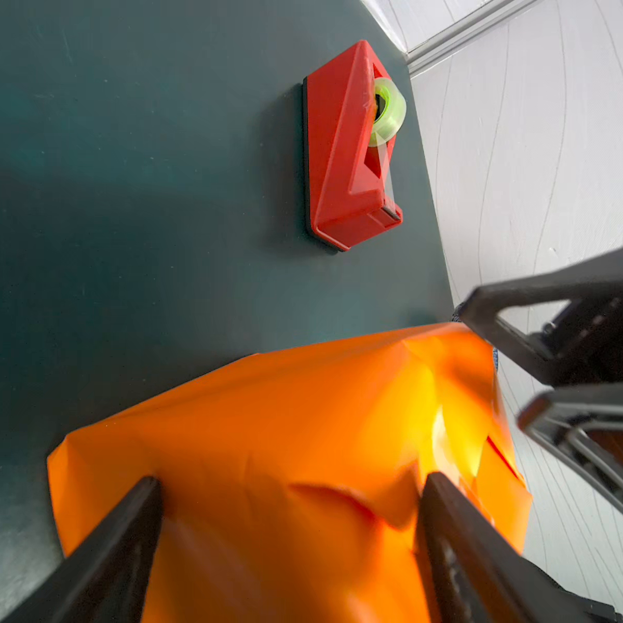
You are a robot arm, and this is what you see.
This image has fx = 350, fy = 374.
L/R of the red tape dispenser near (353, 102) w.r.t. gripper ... right
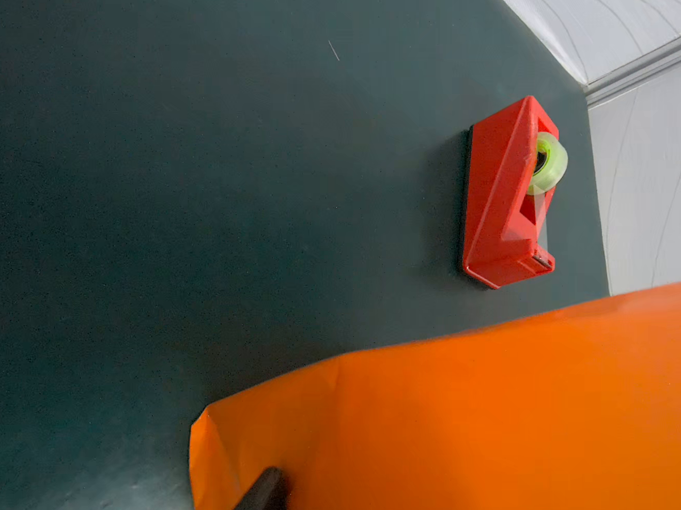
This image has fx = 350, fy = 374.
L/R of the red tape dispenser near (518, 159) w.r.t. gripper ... right
